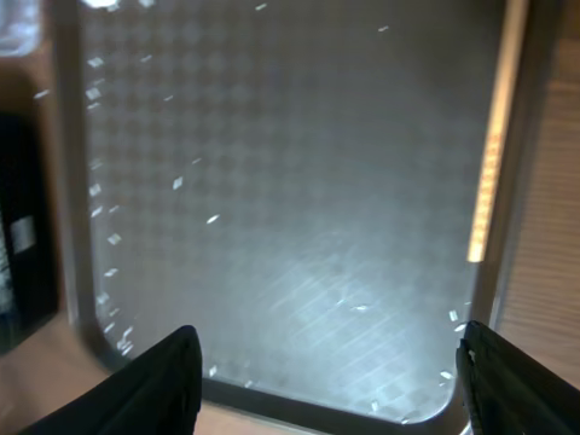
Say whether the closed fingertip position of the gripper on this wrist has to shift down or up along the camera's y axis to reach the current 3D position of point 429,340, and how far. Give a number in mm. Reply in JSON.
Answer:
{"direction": "down", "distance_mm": 43}

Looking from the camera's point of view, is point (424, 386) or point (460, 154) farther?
point (424, 386)

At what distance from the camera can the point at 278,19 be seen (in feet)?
0.76

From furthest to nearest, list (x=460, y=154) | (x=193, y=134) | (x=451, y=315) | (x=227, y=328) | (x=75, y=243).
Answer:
1. (x=75, y=243)
2. (x=227, y=328)
3. (x=193, y=134)
4. (x=451, y=315)
5. (x=460, y=154)

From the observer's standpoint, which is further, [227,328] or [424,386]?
[227,328]

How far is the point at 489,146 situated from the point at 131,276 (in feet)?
0.86

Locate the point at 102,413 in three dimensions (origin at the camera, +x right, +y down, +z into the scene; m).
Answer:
(-0.028, 0.029, 0.060)

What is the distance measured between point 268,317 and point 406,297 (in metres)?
0.10

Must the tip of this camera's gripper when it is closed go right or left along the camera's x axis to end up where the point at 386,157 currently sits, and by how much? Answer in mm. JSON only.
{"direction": "right", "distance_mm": 49}

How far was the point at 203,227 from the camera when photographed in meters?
0.28

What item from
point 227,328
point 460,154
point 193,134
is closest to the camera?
point 460,154

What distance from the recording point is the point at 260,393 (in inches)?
11.47

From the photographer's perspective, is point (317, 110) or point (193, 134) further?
point (193, 134)

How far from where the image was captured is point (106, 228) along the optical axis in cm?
30.3

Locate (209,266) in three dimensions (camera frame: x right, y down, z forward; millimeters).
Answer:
(-56, 34, 282)

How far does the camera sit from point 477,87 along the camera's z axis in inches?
8.02

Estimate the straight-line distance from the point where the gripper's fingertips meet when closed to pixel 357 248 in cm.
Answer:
15.5

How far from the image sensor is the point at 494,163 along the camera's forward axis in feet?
0.68

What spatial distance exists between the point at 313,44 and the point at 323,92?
0.03 metres

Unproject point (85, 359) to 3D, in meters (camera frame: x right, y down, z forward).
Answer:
(-0.171, 0.120, 0.345)

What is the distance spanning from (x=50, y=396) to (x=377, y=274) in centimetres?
32.2

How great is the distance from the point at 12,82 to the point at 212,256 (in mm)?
197

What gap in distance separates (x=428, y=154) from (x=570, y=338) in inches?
5.46

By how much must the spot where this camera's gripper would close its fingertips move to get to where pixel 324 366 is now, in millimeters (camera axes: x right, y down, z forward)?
(16, 69, 175)

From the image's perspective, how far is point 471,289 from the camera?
0.744 ft

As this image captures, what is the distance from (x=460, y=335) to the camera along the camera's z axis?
0.23 meters

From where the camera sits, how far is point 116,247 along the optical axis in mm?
304
